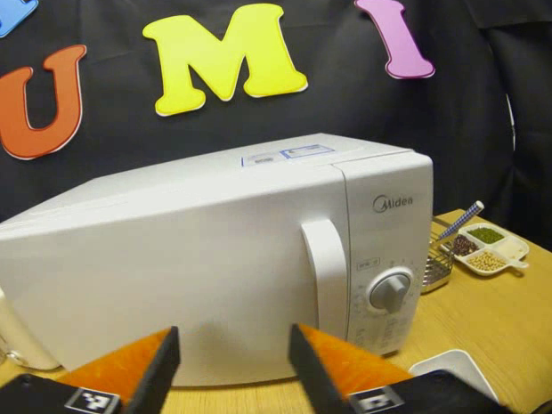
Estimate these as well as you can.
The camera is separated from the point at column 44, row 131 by 0.468 m.
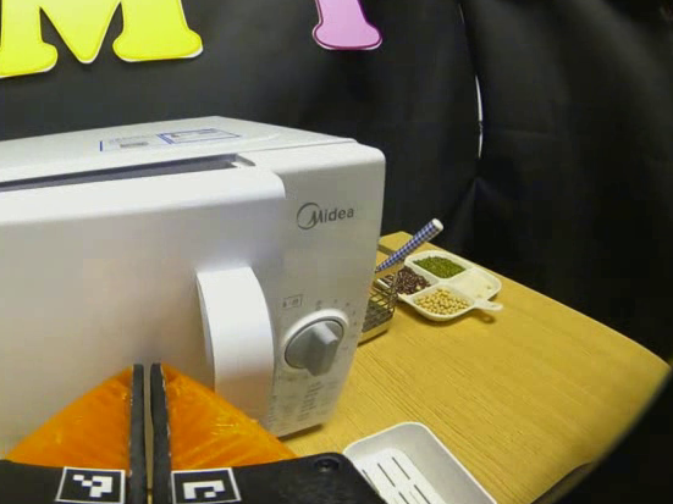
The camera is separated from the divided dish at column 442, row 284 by 0.492 m.
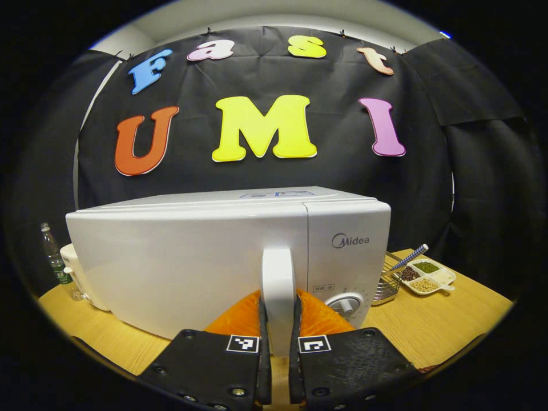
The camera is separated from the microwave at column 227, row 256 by 0.120 m.
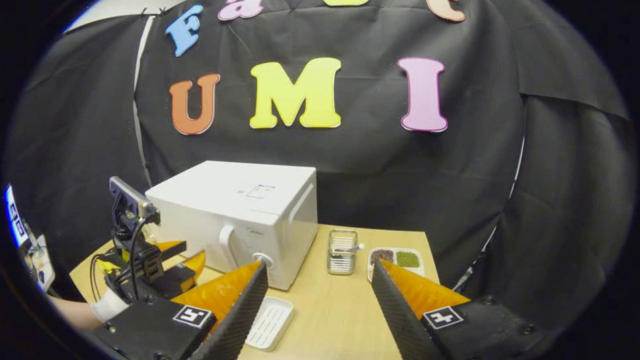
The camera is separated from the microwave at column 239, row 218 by 0.360 m.
